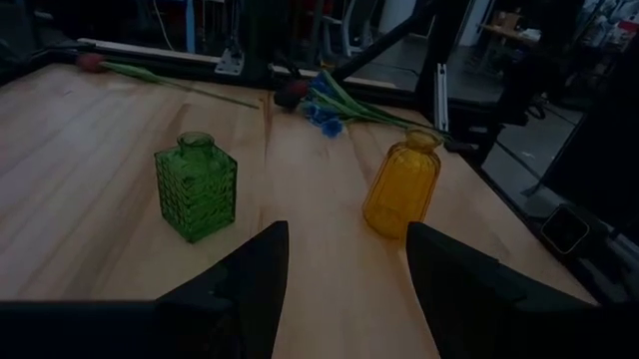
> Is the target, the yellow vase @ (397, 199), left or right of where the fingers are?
I'd say right.
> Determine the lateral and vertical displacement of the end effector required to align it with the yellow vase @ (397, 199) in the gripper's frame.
Move 66mm right and 73mm down.
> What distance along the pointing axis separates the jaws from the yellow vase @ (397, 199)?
207mm or so.
